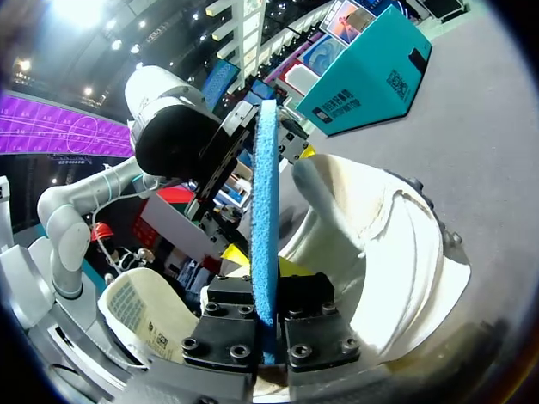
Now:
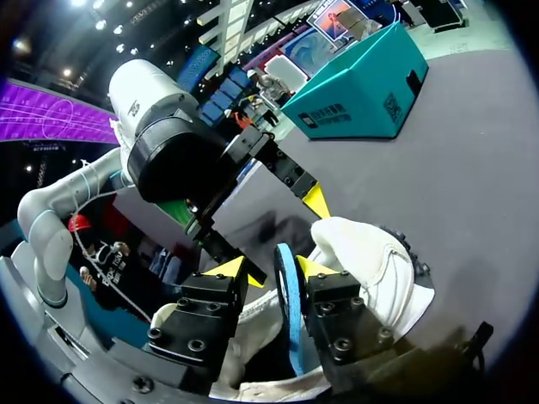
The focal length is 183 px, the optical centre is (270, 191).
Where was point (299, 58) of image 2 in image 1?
[318, 65]
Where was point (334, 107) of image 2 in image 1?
[342, 95]
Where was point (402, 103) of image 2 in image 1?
[408, 80]
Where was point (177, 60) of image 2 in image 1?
[198, 76]
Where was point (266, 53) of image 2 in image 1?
[285, 64]
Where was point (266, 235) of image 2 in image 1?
[283, 231]
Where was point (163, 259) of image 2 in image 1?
[192, 270]
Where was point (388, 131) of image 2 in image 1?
[399, 110]
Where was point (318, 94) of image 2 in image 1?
[325, 83]
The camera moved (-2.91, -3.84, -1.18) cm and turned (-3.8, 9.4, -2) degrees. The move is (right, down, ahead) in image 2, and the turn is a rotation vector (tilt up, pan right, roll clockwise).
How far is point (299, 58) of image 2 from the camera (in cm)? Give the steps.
Same point in image 1: (318, 65)
Lens distortion: too large to triangulate
Depth ≈ 628.9 cm
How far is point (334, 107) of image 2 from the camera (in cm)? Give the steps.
Same point in image 1: (342, 95)
Lens distortion: too large to triangulate
Depth ≈ 32.2 cm
